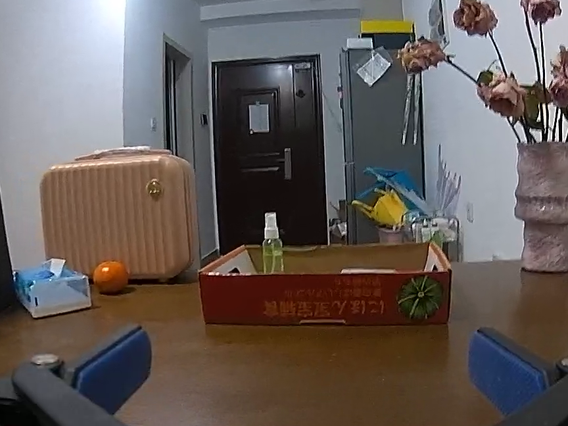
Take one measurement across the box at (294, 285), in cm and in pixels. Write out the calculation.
Physical size ~ 32.4 cm
Edges: (200, 287), (450, 283)
Apparent size = sqrt((450 - 200)**2 + (287 - 283)**2) = 250 px
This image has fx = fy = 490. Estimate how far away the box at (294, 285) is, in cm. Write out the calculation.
Depth = focal length * physical size / apparent size = 490 * 32.4 / 250 = 63.5 cm
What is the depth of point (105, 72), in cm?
297.8
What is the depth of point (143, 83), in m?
3.365
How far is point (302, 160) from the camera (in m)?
5.241
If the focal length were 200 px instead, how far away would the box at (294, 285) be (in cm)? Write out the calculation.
Depth = focal length * physical size / apparent size = 200 * 32.4 / 250 = 25.9 cm
